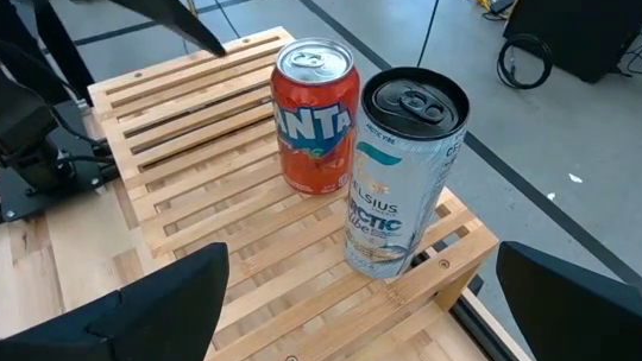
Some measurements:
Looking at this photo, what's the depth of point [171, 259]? The distance between the lens and point [171, 259] is 0.310m.
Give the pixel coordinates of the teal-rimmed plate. There isn't a teal-rimmed plate in this view.
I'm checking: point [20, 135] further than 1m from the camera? no
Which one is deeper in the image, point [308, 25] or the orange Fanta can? Between the orange Fanta can and point [308, 25], the one lying at greater depth is point [308, 25].
